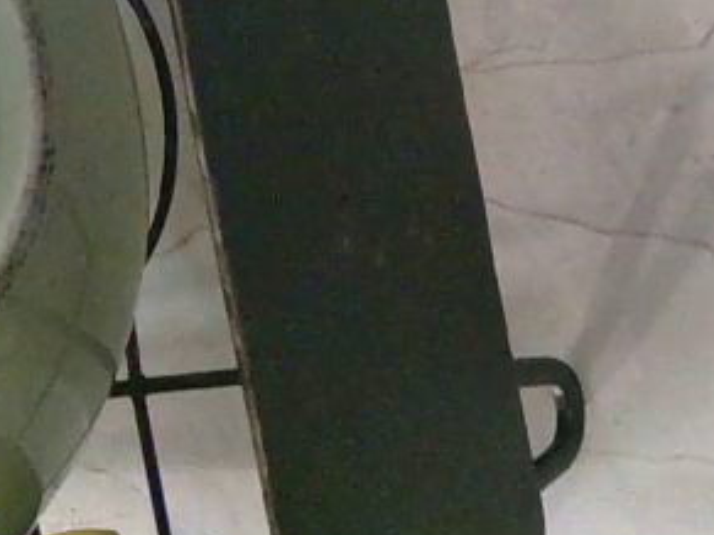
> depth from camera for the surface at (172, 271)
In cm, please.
Close to 19.2 centimetres.
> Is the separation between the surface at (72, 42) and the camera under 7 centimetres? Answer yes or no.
No.
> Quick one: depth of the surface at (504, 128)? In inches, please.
It's 5.6 inches away.
